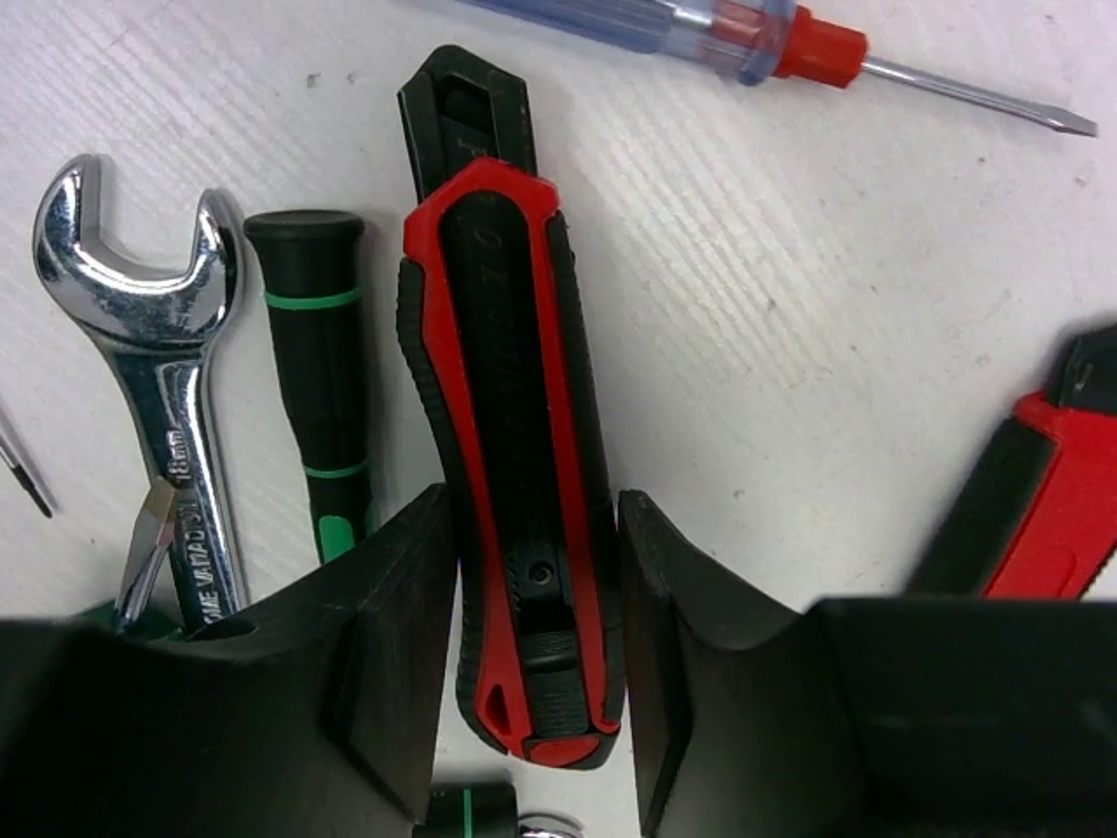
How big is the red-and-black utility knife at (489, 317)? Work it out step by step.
True size ≈ 14.0 cm
Edges: (446, 47), (561, 766)
Size in pixels = √((561 - 446)² + (766 - 47)²) = 728 px
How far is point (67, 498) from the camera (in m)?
0.145
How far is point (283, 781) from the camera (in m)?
0.062
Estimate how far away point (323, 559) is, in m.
0.143
